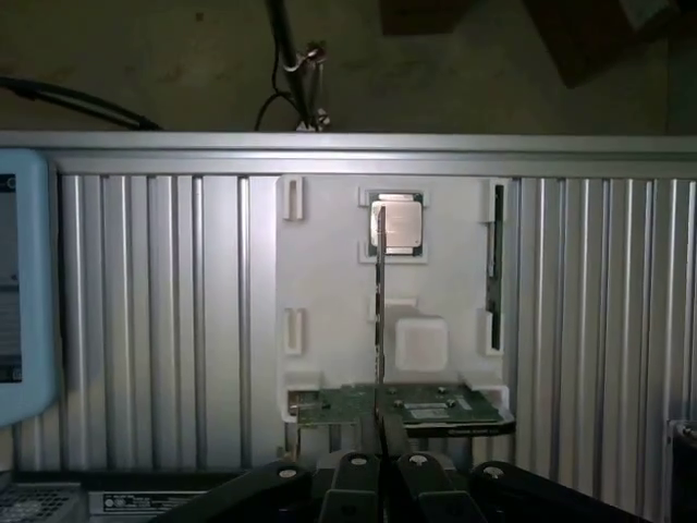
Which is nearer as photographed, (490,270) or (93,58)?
(490,270)

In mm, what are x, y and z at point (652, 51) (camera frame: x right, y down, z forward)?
(884, -622, 1228)

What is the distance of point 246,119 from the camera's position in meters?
1.184

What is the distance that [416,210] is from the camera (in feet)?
1.136

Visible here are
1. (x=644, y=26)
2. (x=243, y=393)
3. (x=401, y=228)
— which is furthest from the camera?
(x=644, y=26)

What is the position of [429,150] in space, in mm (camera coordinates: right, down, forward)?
(71, -100, 370)

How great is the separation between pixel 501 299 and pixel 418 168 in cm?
12.8

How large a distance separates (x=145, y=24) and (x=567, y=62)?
46.35 inches

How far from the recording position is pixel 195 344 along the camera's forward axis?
0.366 metres

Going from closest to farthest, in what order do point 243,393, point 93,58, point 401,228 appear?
1. point 401,228
2. point 243,393
3. point 93,58

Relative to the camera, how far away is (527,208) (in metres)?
0.372

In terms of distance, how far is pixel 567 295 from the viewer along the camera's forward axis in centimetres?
37.4

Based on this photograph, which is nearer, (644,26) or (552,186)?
(552,186)

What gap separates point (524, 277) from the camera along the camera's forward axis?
0.372m

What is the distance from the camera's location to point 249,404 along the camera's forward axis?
1.211 feet

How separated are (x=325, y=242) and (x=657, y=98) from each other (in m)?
1.346

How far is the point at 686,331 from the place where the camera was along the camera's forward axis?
0.378 meters

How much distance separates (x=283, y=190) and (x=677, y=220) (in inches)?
13.62

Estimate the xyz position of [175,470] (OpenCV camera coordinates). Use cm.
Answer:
(-14.8, 17.6, 36.7)

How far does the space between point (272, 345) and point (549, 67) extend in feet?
4.082

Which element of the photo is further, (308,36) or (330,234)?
(308,36)

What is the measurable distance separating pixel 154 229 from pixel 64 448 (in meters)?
0.204

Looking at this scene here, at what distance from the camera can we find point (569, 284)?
374mm
